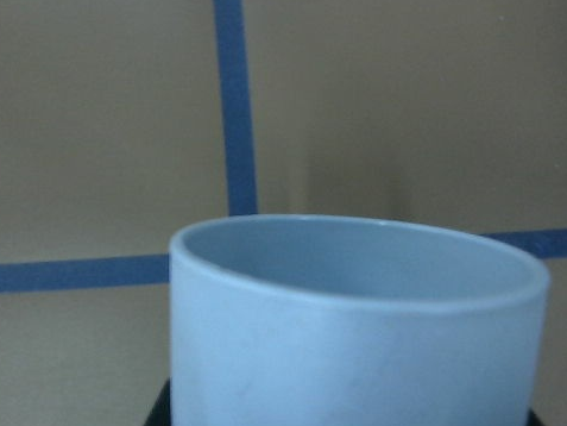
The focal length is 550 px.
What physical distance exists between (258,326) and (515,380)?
67 millimetres

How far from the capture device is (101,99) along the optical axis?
190mm

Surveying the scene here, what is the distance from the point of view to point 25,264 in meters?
0.190

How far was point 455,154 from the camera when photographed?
0.625 ft

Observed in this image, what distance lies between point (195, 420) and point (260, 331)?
26mm

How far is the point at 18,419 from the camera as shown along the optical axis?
0.191 metres

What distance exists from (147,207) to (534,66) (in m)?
0.143

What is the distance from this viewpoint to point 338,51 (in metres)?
0.190

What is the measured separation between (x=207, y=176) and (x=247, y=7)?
2.38 inches

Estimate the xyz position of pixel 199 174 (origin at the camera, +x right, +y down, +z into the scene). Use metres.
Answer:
(-0.029, -0.013, 0.190)

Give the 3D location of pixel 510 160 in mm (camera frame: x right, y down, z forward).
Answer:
(79, -18, 190)

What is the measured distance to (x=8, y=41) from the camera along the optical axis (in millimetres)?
190

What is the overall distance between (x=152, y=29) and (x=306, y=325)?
0.130 m

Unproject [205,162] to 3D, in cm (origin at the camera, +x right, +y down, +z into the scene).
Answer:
(-2.7, -1.7, 19.0)

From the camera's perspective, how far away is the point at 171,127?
0.190m

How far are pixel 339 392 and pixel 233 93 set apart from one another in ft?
0.382

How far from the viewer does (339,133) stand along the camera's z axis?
0.624 feet

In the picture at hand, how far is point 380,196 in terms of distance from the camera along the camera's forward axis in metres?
0.191
